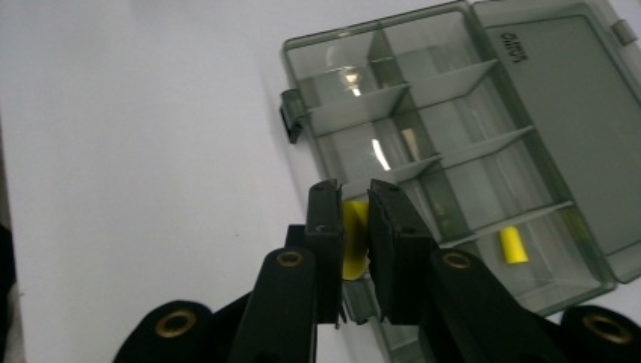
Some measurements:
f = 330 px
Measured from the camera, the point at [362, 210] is 86 mm away.
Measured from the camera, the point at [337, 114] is 205 mm away.
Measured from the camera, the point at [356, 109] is 208 mm away.
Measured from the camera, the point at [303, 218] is 216 mm away.
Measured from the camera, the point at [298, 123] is 201 mm away.
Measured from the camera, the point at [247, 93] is 239 mm away.
